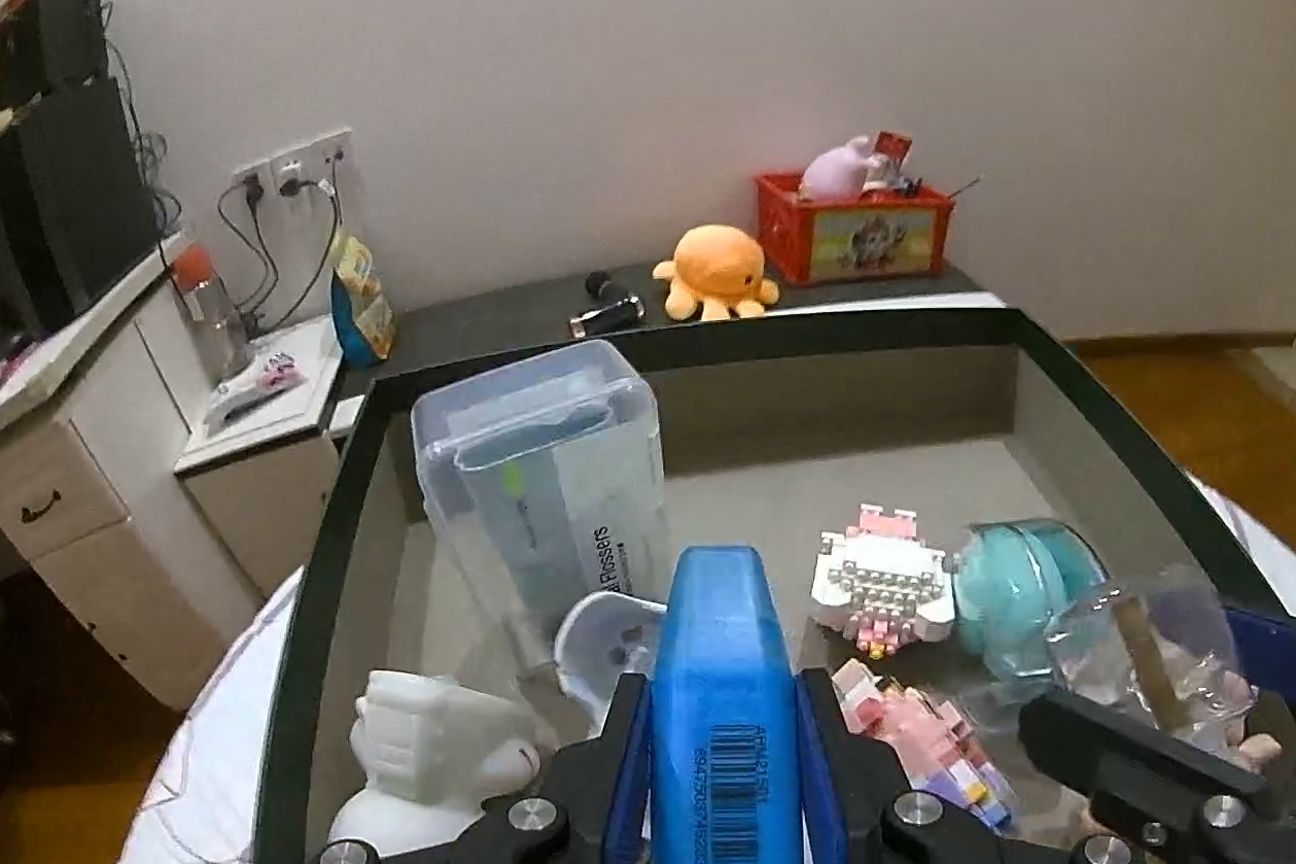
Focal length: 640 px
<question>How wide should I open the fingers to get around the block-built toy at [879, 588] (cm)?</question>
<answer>4.2cm</answer>
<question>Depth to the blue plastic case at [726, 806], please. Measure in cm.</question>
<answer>9.7cm</answer>
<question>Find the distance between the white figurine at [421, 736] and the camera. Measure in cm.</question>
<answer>12.6cm</answer>
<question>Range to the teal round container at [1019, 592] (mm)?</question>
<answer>156mm</answer>
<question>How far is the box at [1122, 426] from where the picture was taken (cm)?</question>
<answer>20.1cm</answer>
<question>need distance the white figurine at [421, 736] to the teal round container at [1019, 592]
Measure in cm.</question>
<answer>15.3cm</answer>
